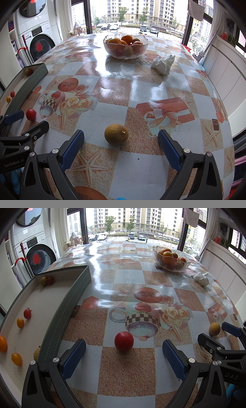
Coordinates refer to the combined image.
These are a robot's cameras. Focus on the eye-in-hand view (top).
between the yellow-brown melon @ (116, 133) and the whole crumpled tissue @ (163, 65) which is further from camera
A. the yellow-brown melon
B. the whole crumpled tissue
B. the whole crumpled tissue
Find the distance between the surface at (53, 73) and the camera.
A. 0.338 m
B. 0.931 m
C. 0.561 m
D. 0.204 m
D. 0.204 m
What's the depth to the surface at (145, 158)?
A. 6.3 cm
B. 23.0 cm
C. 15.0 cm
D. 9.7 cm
D. 9.7 cm
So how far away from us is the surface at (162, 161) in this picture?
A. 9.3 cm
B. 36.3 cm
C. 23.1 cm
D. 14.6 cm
A. 9.3 cm
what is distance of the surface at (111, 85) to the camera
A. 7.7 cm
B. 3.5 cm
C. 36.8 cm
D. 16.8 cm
D. 16.8 cm
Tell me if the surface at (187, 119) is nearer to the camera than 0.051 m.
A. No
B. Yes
A. No
